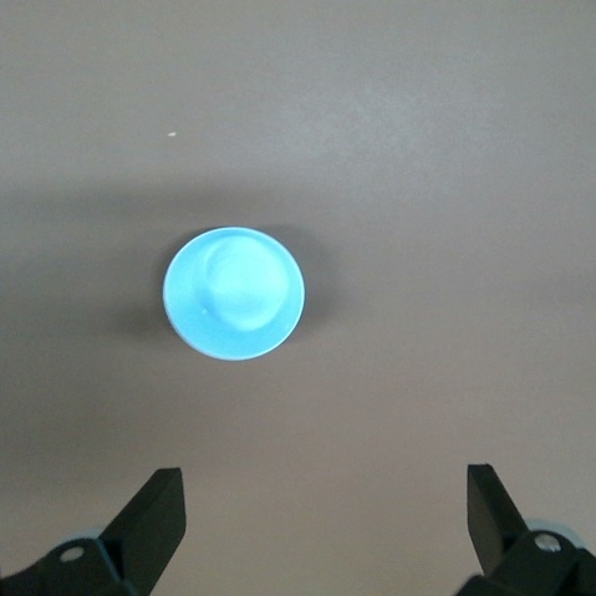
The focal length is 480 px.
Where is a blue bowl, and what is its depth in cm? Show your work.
Location: (234, 285)
Endpoints: (163, 294), (304, 294)
Size in the image = 304 - 163 = 141 px
Real size ≈ 12.2 cm
Depth = focal length * real size / size in the image = 480 * 12.2 / 141 = 41.5 cm
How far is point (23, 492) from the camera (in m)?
0.468
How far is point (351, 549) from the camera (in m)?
0.544
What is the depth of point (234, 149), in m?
0.420
